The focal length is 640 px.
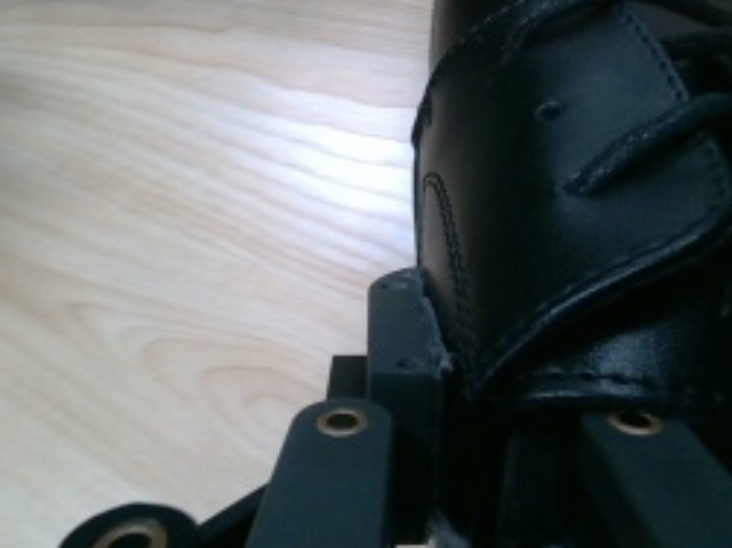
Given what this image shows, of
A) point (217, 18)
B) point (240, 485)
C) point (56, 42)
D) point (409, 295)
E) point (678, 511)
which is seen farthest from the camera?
point (56, 42)

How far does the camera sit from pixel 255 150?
0.243m

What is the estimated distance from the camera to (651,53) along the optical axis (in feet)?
0.291

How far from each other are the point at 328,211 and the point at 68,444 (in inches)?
5.39

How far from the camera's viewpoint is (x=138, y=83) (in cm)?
28.0

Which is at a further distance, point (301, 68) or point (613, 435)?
point (301, 68)

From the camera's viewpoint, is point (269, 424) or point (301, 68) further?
point (301, 68)

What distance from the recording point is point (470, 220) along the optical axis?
0.092 m

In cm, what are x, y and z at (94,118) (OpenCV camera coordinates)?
(-11.9, -6.9, 28.7)

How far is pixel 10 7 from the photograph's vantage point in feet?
1.102

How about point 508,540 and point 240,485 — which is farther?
point 240,485

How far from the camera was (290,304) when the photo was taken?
0.220 metres

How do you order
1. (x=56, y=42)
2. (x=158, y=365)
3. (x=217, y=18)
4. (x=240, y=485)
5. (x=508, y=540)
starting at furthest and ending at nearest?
1. (x=56, y=42)
2. (x=217, y=18)
3. (x=158, y=365)
4. (x=240, y=485)
5. (x=508, y=540)

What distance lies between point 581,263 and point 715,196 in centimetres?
1.8

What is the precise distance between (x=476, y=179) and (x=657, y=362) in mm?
37

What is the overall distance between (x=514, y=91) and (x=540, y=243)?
2.8 centimetres

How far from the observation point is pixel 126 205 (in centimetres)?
26.5

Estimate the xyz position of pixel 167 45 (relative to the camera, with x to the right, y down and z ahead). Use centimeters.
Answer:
(-8.5, -9.8, 27.8)

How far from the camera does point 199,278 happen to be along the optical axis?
24.0cm

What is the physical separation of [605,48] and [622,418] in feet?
0.178

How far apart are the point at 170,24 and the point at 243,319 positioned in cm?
14.1

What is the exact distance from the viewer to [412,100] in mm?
218

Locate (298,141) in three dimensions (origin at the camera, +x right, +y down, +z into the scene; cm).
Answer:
(-2.4, -4.8, 23.5)
